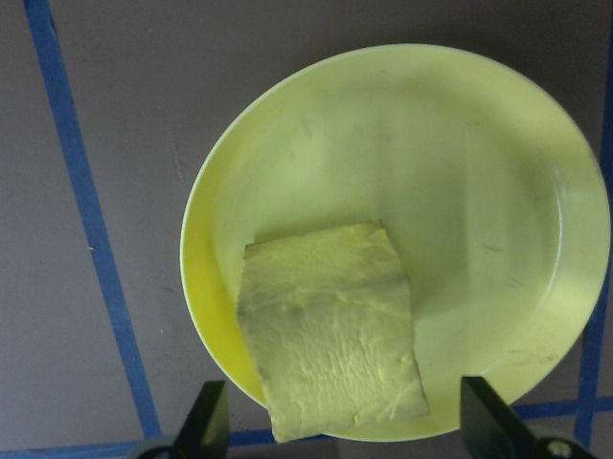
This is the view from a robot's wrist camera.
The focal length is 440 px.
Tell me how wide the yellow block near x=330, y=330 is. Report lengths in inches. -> Around 2.4 inches.
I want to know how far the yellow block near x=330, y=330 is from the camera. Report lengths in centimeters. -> Around 15.7 centimeters.
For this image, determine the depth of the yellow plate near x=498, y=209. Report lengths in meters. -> Around 0.200 meters.
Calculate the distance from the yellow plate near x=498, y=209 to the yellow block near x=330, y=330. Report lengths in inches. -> Around 3.9 inches.
